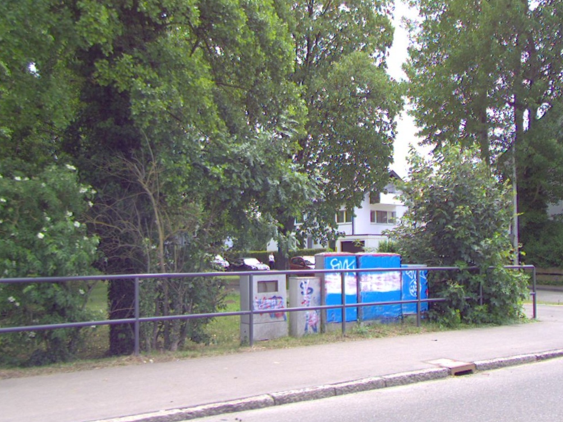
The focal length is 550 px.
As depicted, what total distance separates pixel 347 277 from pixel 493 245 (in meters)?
3.58

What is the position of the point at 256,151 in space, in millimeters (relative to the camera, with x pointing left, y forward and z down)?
(427, 9184, -937)

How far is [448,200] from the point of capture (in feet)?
39.0

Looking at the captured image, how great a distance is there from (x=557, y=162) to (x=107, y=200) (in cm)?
2389

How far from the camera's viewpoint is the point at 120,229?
941 cm

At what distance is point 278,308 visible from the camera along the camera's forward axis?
9657 millimetres

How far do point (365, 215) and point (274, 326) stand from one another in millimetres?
46289

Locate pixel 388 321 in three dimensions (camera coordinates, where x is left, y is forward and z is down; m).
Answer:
(-2.01, 10.59, 2.02)

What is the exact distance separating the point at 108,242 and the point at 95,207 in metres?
1.33

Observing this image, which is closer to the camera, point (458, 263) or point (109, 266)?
point (109, 266)

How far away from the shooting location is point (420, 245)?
1281cm

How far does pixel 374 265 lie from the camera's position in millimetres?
10950

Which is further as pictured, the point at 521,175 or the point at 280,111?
the point at 521,175

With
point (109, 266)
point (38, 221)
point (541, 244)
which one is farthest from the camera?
point (541, 244)

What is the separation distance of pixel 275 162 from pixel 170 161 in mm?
2088

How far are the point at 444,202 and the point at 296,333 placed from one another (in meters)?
4.78

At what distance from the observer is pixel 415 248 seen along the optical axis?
39.8 feet

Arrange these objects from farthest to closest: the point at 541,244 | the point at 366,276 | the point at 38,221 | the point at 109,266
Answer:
the point at 541,244, the point at 366,276, the point at 109,266, the point at 38,221

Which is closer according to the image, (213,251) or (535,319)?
(213,251)

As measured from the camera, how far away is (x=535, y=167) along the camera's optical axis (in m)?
29.2

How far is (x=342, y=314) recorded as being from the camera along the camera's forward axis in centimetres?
1044

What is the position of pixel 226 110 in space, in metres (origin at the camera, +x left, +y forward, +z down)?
(0.98, 9.72, -1.69)

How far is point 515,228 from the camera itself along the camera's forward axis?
31.4m
